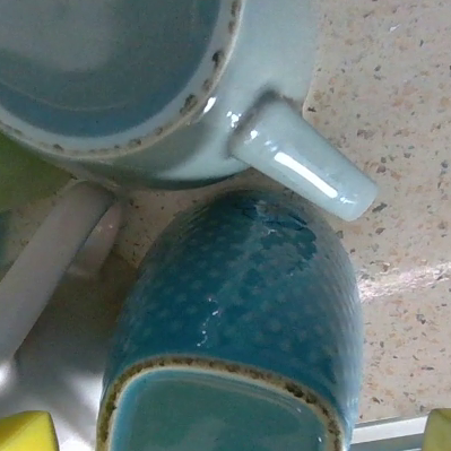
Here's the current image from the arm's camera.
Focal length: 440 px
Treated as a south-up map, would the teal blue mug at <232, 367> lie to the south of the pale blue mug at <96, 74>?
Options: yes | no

no

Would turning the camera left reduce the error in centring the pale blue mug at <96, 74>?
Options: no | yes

yes

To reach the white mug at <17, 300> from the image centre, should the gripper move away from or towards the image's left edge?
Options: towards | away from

towards

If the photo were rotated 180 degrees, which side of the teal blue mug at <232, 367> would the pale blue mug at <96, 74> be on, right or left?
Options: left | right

right

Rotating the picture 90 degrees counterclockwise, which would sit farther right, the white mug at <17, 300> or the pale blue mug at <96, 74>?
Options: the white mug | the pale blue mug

the white mug

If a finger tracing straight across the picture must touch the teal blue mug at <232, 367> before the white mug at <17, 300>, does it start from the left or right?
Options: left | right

right

